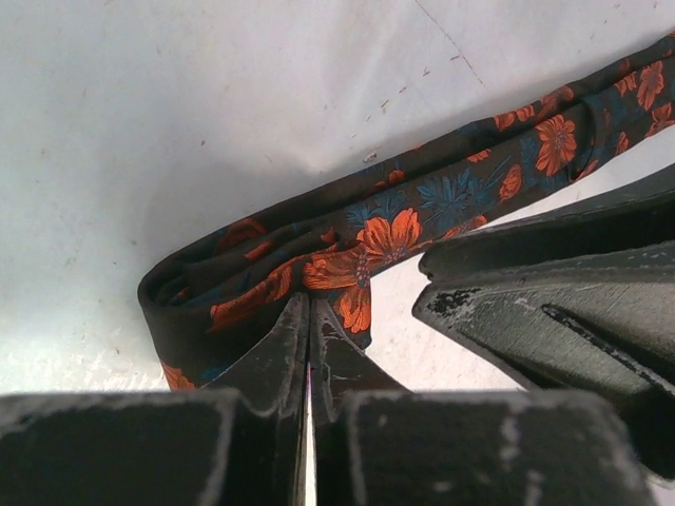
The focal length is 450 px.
| the spot at <629, 354> camera depth | 121 mm |
| estimated 3D distance, the spot at <674, 274> to the spot at <436, 55> | 131 mm |
| estimated depth of the spot at <99, 38> | 115 mm |
| depth diff the spot at <584, 108> - the spot at <674, 274> | 159 mm |
| estimated depth of the spot at <3, 157> | 109 mm |
| depth at the spot at <436, 55> | 197 mm |
| range the spot at <149, 373> to the spot at <629, 354> | 145 mm |
| sensor-to-spot at <149, 373> distance | 153 mm |
